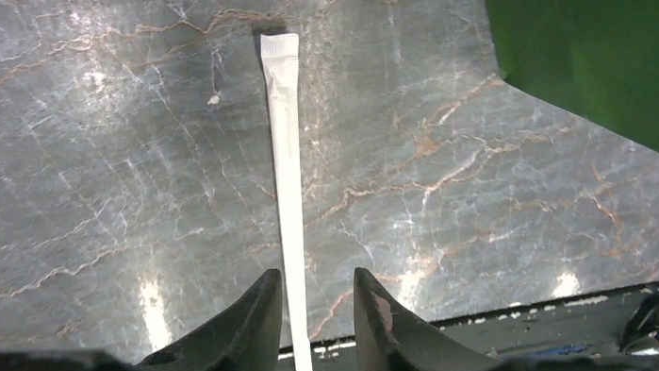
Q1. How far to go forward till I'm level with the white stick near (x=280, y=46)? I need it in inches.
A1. about 2.8 inches

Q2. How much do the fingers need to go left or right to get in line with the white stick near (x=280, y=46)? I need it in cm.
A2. left by 1.3 centimetres

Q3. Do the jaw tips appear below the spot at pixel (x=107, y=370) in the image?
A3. no

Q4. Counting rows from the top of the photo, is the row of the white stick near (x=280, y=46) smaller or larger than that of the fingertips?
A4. smaller

